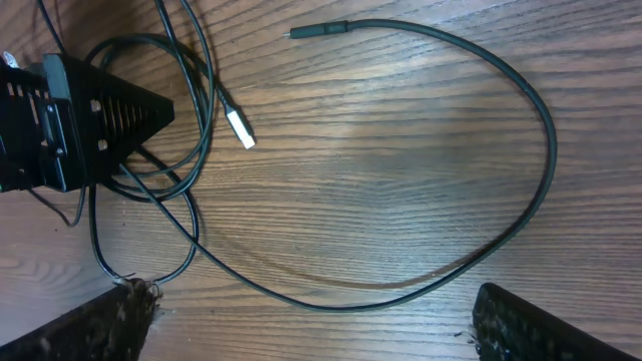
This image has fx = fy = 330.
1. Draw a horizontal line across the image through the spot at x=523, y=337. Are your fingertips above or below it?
above
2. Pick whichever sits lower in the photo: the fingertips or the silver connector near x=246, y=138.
the fingertips
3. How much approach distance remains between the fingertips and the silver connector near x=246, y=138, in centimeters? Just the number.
15.6
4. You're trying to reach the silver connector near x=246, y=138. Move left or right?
left
